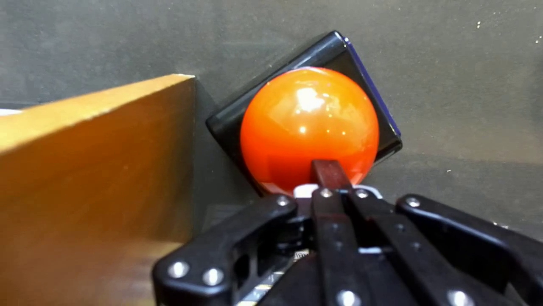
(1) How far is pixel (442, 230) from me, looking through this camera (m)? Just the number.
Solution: 0.110
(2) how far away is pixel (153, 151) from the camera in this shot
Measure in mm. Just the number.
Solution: 153
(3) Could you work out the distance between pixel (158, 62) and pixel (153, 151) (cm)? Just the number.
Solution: 14.3
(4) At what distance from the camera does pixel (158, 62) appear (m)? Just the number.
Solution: 0.267
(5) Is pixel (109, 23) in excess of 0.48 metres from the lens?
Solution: No.
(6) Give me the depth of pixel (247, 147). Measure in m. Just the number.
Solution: 0.185
